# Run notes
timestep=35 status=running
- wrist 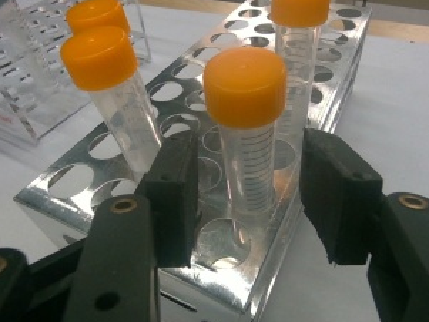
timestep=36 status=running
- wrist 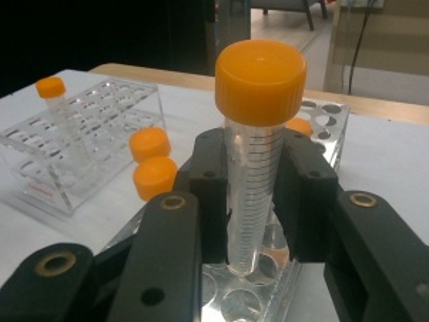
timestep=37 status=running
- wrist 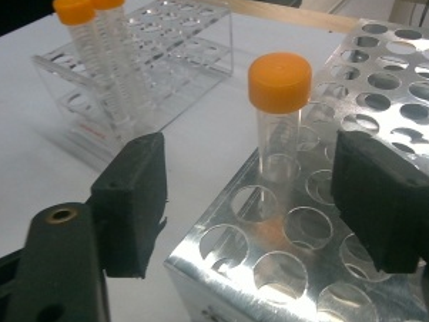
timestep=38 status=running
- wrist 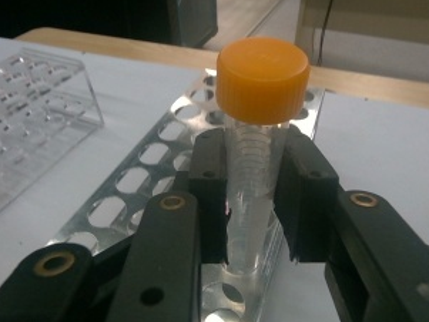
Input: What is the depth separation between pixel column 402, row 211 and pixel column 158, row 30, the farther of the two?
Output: 48.9 in
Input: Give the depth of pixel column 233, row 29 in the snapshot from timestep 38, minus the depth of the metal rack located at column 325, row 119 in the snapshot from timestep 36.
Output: 80.6 in
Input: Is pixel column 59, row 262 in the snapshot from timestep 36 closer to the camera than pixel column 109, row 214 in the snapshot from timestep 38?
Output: yes
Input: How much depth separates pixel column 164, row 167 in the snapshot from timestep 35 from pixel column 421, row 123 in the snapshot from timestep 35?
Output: 6.5 in
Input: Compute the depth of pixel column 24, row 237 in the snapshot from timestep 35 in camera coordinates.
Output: 7.9 in
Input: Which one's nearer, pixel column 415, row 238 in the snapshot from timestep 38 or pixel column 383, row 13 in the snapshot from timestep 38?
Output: pixel column 415, row 238 in the snapshot from timestep 38
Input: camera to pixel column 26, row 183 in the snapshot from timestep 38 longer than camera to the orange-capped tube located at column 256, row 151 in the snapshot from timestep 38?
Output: yes
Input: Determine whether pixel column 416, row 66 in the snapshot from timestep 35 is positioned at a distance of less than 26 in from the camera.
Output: yes
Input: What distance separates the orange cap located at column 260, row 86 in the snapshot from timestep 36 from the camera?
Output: 2.6 in
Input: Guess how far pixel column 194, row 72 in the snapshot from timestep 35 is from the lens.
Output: 7.3 in
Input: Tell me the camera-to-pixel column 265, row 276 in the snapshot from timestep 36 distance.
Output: 6.1 in
